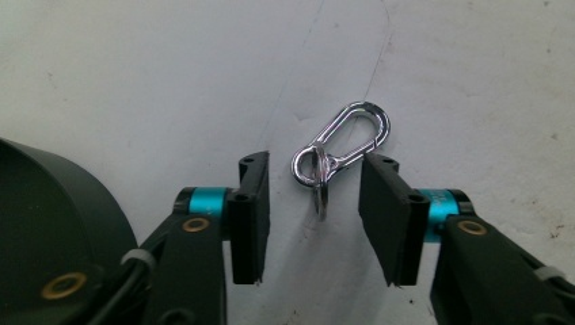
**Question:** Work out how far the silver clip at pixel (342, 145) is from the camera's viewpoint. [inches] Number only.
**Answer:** 5.1

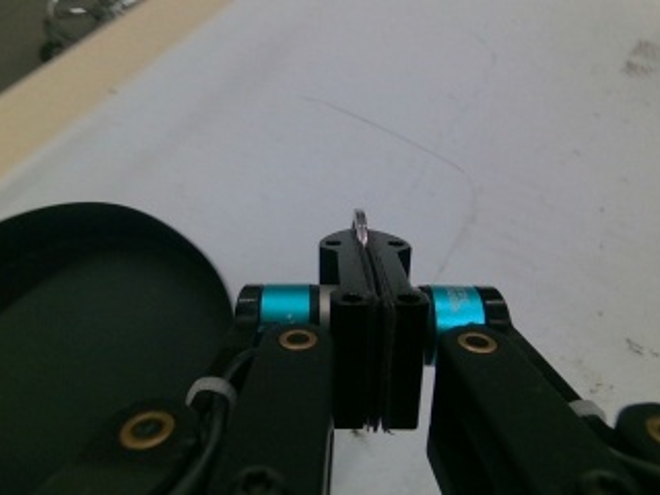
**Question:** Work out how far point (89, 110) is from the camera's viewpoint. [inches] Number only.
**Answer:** 11.3

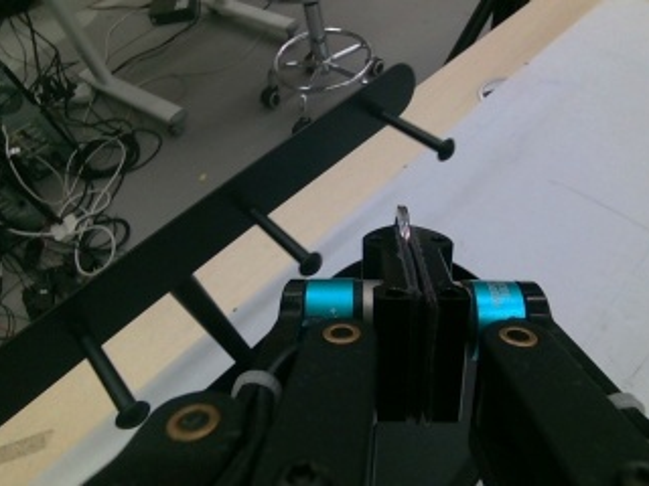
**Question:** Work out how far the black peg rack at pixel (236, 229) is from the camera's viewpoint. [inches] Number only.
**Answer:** 6.6

